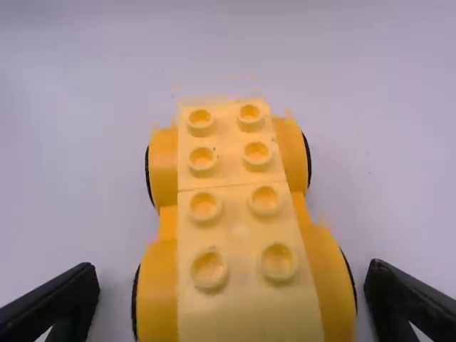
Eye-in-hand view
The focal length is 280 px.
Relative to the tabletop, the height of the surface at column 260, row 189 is 4.3 cm.
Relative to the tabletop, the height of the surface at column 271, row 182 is 4.2 cm.
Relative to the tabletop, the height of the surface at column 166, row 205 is 2.2 cm.
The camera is 10.6 cm above the tabletop.
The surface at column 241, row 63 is 0.0 cm above the tabletop.
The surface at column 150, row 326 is 3.3 cm above the tabletop.
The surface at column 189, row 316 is 4.0 cm above the tabletop.
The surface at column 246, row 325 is 3.9 cm above the tabletop.
